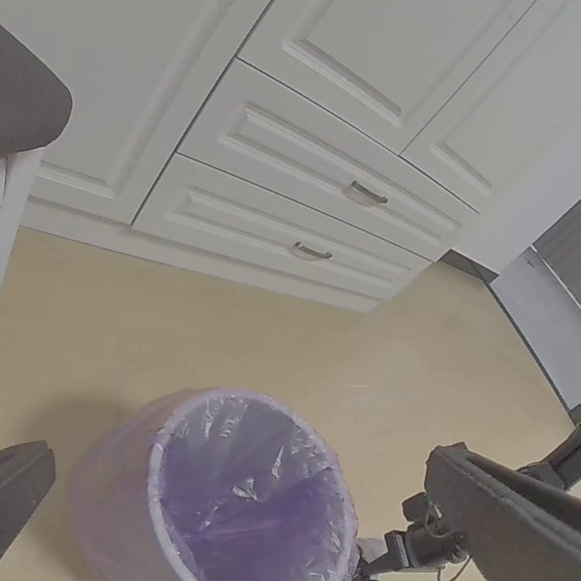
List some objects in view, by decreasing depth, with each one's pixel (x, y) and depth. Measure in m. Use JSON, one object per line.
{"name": "white cabinet", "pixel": [194, 203], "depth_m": 0.753}
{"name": "white cabinet", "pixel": [252, 127], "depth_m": 0.660}

